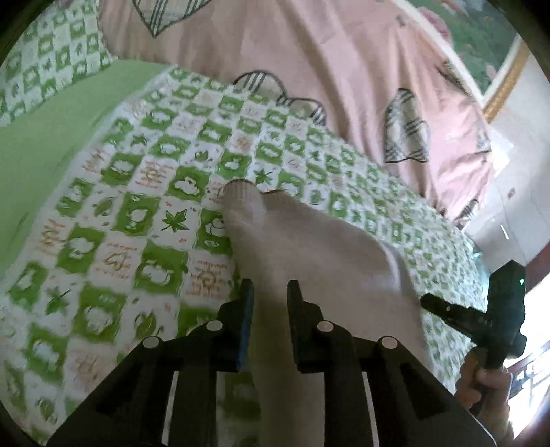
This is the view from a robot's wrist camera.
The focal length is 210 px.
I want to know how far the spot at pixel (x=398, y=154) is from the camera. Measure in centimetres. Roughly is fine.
44 cm
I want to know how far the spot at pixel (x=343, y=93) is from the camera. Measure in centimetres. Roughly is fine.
33 cm
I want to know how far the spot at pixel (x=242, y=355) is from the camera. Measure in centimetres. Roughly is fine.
7 cm
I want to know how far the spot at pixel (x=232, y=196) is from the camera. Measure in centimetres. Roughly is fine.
19 cm
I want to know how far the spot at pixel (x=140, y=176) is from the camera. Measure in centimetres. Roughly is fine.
18 cm
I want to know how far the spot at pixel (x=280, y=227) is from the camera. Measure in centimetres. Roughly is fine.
19 cm
